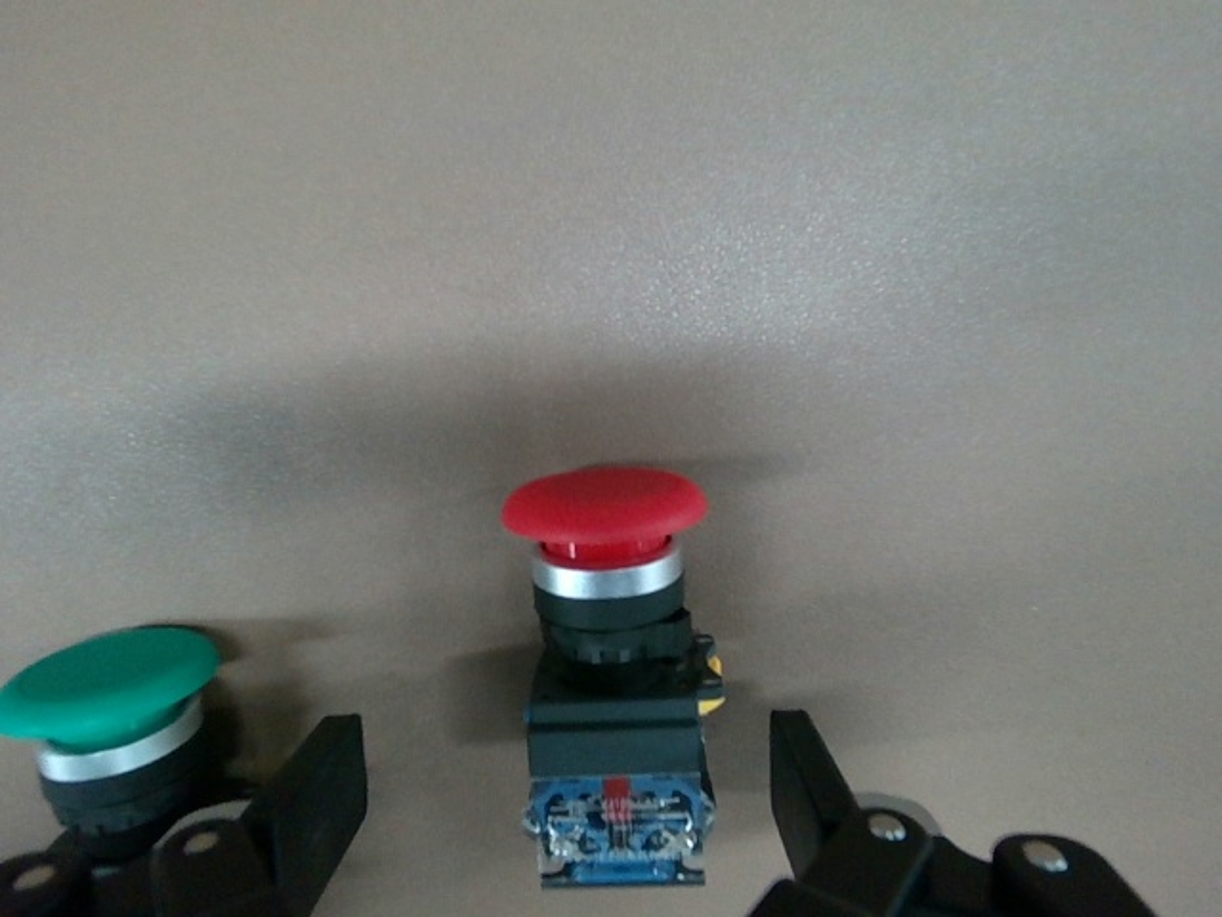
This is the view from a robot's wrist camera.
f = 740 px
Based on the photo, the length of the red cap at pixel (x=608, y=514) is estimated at 3.9 cm.
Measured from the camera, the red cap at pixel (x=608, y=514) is 14.1 cm away.
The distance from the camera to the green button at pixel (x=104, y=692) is 14.7 cm.
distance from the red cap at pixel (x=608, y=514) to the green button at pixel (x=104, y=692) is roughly 10.8 cm
